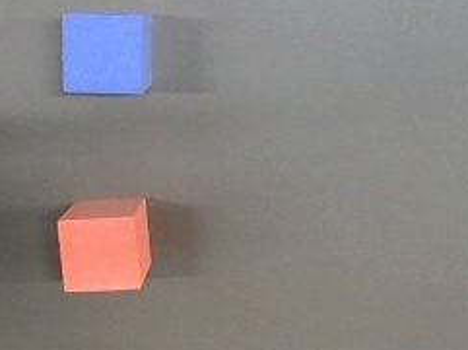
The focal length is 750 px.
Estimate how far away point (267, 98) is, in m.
0.632
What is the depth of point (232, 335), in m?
0.669
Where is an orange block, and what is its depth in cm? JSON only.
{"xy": [103, 232], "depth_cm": 60.0}
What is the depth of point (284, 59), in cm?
62.7
